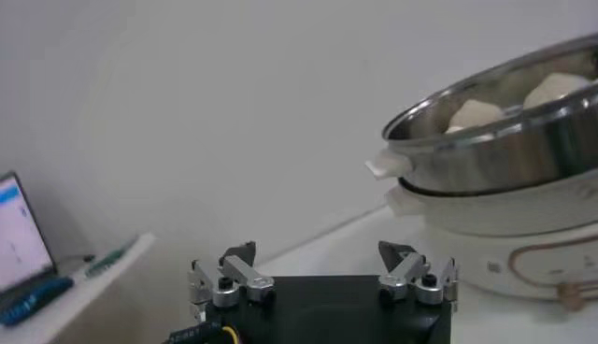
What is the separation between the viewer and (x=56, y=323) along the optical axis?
0.394 metres

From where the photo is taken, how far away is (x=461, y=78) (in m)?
0.674

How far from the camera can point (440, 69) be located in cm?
67.0

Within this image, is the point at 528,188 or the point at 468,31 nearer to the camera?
the point at 528,188

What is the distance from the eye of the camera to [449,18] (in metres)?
0.645

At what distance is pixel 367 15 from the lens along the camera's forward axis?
644 mm

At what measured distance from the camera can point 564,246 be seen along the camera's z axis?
29.5 centimetres

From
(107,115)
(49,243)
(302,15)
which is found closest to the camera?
(302,15)

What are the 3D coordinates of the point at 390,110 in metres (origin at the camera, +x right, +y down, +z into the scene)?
(0.199, -0.144, 0.691)

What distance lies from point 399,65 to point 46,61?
30.44 inches

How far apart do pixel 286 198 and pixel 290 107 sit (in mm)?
213

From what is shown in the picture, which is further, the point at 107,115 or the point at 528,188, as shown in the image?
the point at 107,115

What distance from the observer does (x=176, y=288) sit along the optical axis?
0.787 metres

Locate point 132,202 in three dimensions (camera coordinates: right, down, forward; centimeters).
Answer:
(-41.1, 6.6, 73.9)

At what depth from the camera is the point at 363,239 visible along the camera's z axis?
64.2 centimetres

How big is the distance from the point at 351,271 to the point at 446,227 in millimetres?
233

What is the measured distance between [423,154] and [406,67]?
402 millimetres
